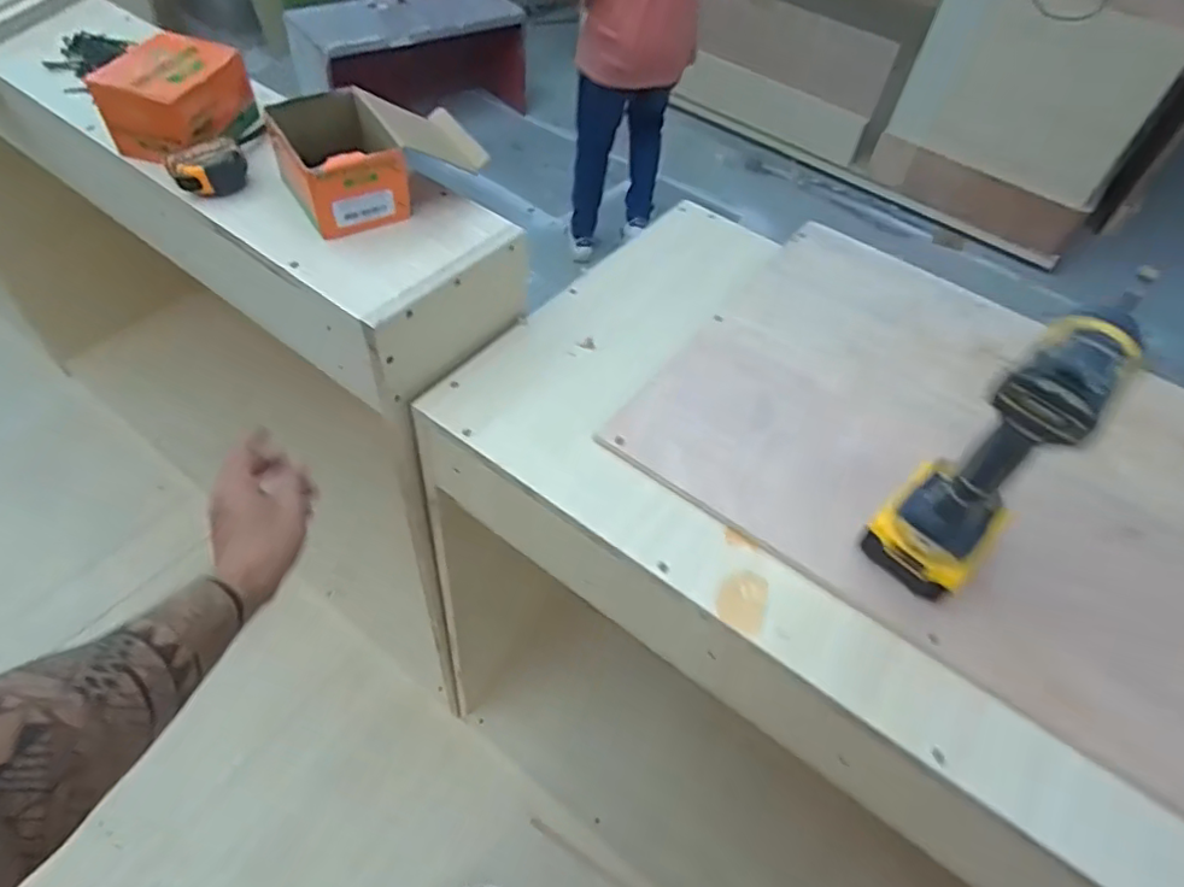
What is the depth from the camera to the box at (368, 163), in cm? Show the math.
Edges: (283, 182), (467, 132)
Actual span across the view ≈ 19.3 cm
Span in pixels = √((467 - 283)² + (182 - 132)²) = 191 px
Focal length ≈ 680 px
Distance from the camera = focal length × actual span / span in pixels = 680 × 19.3 / 191 = 68.7 cm
